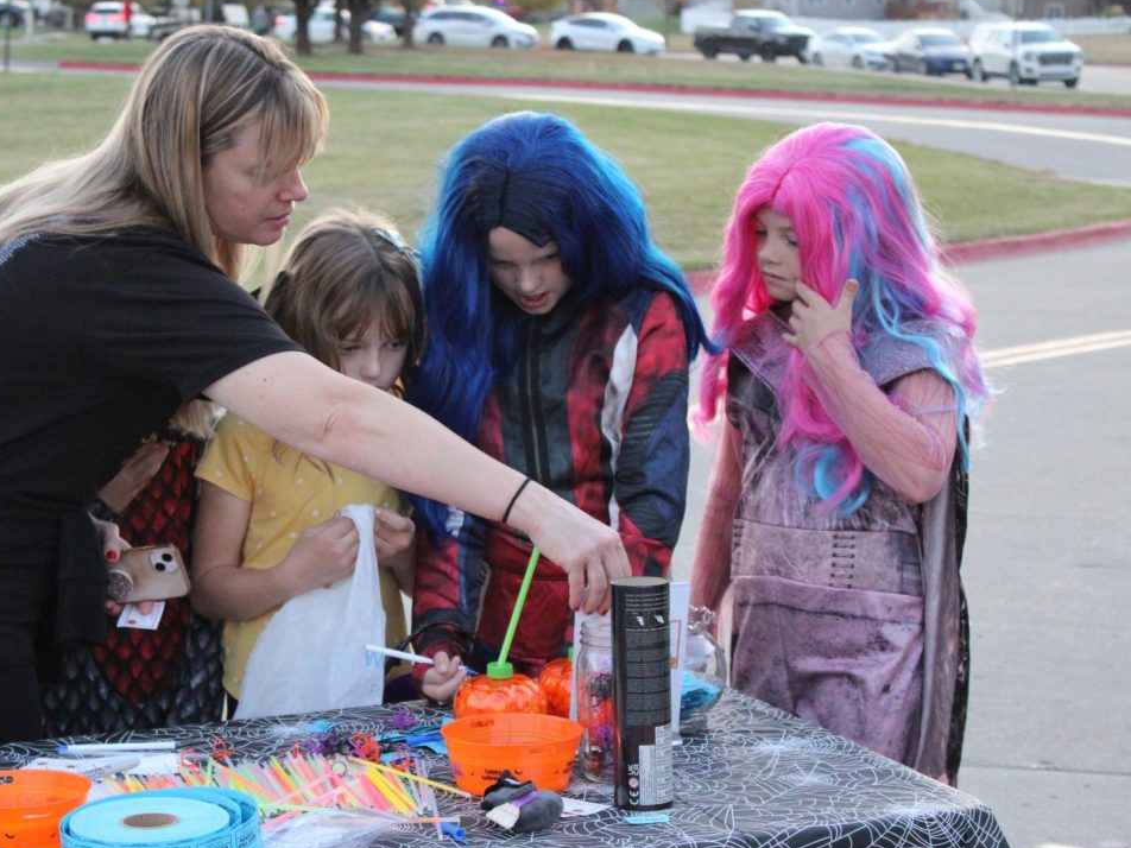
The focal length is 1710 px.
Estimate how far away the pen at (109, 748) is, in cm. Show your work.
Edge pixels: (57, 752), (176, 746)
True size across the line of sight ≈ 18.9 cm
Size in pixels = √((176 − 57)² + (752 − 746)²) = 119 px
Distance from the camera = focal length × true size ÷ size in pixels = 1710 × 18.9 ÷ 119 = 271.6 cm
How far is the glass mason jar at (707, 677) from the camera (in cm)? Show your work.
Edge pixels: (704, 607), (695, 731)
True size across the line of sight ≈ 21.7 cm
Size in pixels = √((704 − 695)² + (731 − 607)²) = 124 px
Distance from the camera = focal length × true size ÷ size in pixels = 1710 × 21.7 ÷ 124 = 299.2 cm
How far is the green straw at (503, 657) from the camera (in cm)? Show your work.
Edge pixels: (533, 548), (503, 679)
True size across the line of sight ≈ 21.5 cm
Size in pixels = √((533 − 503)² + (679 − 548)²) = 134 px
Distance from the camera = focal length × true size ÷ size in pixels = 1710 × 21.5 ÷ 134 = 274.4 cm
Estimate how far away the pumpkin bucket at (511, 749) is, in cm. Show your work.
Edge pixels: (441, 734), (582, 728)
True size across the line of sight ≈ 20.8 cm
Size in pixels = √((582 − 441)² + (734 − 728)²) = 141 px
Distance from the camera = focal length × true size ÷ size in pixels = 1710 × 20.8 ÷ 141 = 252.3 cm
